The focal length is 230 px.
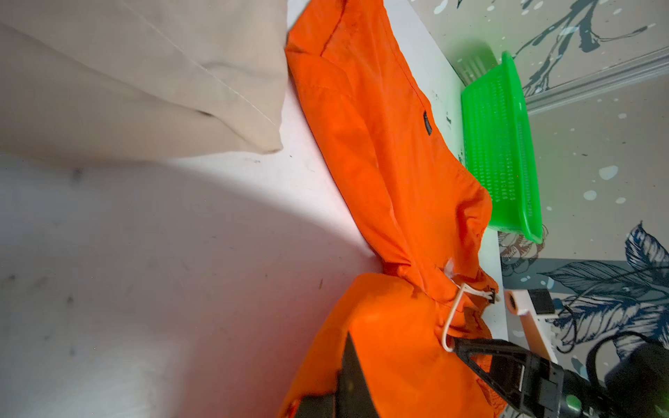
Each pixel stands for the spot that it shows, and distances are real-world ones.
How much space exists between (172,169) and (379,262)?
0.202m

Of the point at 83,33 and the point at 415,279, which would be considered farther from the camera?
the point at 415,279

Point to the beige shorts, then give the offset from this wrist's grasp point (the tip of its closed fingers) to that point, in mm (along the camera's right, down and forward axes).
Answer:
(126,79), offset (-81, -97, -1)

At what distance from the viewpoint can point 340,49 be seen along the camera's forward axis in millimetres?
226

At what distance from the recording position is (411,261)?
24.5 centimetres

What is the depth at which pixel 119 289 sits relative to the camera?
0.109 meters

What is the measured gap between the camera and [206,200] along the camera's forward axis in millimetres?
140

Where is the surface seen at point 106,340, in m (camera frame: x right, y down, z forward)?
(-0.101, 0.057, 0.104)

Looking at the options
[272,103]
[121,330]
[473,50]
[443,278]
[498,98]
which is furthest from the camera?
[473,50]

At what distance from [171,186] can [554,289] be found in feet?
2.868

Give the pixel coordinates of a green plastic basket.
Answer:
(499, 145)

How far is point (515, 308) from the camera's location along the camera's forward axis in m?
0.334

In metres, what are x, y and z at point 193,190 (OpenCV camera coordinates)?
(-0.080, -0.007, 0.135)

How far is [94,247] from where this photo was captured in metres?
0.105

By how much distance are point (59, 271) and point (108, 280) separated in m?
0.016

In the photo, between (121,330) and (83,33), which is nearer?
(83,33)

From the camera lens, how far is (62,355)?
3.75 inches

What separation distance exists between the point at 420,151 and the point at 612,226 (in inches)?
23.85

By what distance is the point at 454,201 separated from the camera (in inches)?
16.74
